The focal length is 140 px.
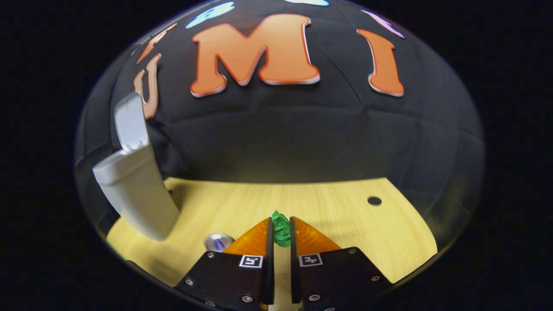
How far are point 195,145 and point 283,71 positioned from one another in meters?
0.401

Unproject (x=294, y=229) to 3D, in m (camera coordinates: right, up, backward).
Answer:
(0.016, -0.072, -0.110)

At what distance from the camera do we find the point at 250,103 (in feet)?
1.123

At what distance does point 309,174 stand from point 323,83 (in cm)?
34.0

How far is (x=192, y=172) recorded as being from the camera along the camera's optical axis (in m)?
0.508

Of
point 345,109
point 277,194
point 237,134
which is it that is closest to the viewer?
point 345,109

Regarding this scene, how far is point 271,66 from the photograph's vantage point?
27.4 centimetres

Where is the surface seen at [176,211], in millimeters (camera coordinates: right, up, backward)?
(-307, -179, -306)

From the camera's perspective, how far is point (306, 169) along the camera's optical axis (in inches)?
18.17

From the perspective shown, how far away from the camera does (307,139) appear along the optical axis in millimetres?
395

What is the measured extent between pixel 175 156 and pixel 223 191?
0.258 m

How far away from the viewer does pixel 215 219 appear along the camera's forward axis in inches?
14.19

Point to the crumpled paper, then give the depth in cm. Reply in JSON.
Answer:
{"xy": [281, 229], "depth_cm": 12.6}

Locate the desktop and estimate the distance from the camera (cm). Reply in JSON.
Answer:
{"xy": [345, 216], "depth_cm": 33.6}

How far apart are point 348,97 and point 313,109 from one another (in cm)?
11.2

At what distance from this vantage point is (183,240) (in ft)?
0.825

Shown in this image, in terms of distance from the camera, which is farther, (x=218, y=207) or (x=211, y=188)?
(x=211, y=188)

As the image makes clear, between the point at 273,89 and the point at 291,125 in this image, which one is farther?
the point at 291,125

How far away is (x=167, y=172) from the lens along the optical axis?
45.8 centimetres
